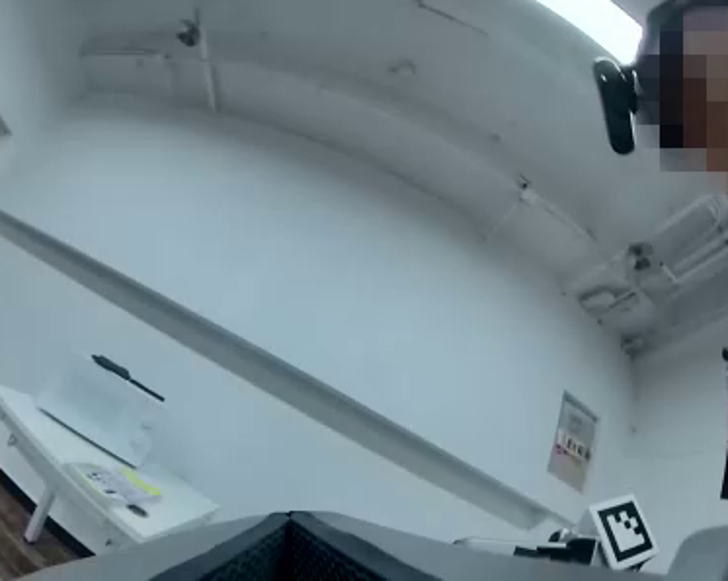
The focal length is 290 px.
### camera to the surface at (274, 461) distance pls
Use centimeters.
I'd estimate 119.3 cm.

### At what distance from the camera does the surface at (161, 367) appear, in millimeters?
About 1245 mm from the camera.

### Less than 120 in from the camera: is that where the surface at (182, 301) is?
yes

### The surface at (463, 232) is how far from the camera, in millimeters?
Looks like 2139 mm.

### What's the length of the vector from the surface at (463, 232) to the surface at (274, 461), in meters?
1.889 m

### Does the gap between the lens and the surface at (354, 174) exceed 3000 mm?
no

